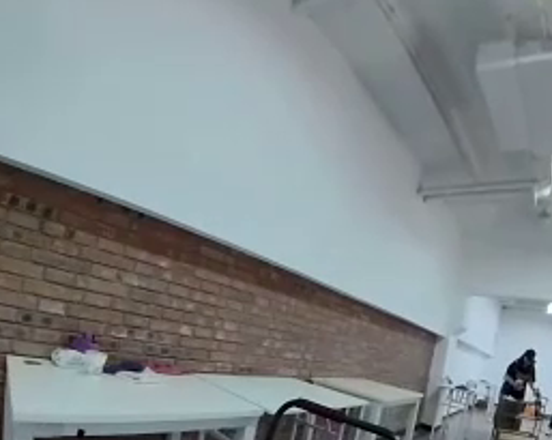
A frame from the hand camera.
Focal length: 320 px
Locate any white tables with one point. <129, 398>
Checking: how far is the point at <316, 408> from my camera right now, in m? 0.90 metres
